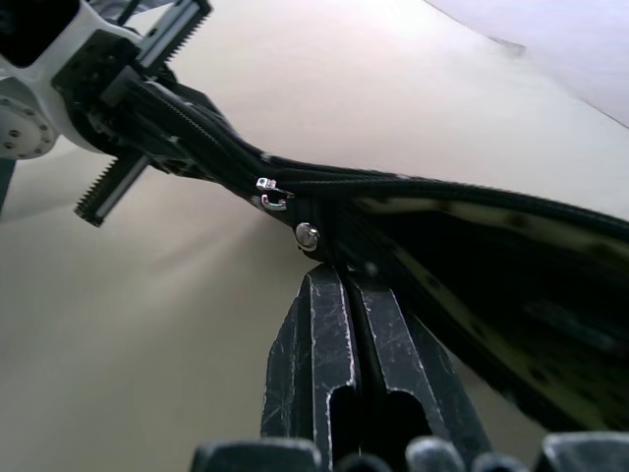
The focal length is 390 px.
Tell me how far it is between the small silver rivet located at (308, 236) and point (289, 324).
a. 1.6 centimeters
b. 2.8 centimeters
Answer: b
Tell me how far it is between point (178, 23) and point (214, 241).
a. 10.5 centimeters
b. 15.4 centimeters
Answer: a
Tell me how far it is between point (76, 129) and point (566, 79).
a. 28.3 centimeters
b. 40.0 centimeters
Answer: a
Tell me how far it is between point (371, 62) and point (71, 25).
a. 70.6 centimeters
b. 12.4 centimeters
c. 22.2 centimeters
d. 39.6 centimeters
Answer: c
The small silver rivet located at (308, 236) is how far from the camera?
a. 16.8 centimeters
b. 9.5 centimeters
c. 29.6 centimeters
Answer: b
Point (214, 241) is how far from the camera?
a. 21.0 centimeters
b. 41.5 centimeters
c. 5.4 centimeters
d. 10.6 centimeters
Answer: a
